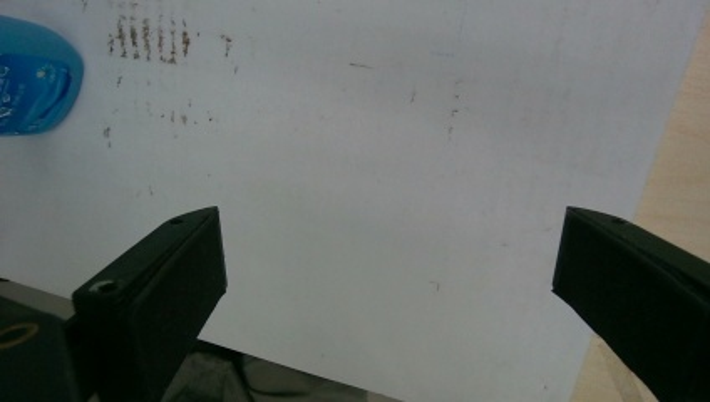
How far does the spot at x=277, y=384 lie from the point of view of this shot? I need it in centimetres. 41 cm, roughly.
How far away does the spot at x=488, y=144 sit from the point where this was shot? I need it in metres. Approximately 0.23 m.
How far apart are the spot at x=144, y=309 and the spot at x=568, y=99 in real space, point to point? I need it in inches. 9 in
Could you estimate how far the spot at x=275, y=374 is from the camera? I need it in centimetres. Somewhere near 41 cm.
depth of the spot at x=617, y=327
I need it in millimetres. I'd estimate 77 mm.
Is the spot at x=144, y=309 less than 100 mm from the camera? yes
